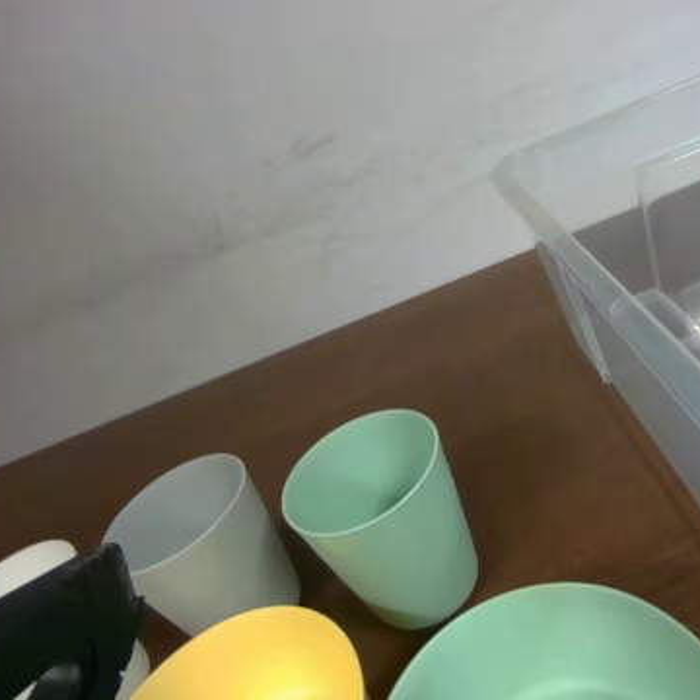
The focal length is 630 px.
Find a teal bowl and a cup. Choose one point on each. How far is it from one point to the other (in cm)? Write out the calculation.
Teal bowl: pixel (564, 640), depth ≈ 24.2 cm
Cup: pixel (370, 496), depth ≈ 32.8 cm
Gap across the image ≈ 9.2 cm
Depth gap = 32.8 - 24.2 = 8.6 cm
Total distance = √(gap across the image² + depth gap²) = √(9.2² + 8.6²) = 12.6 cm
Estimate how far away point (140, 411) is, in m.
0.651
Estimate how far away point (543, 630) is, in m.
0.243
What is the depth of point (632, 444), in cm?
35.2
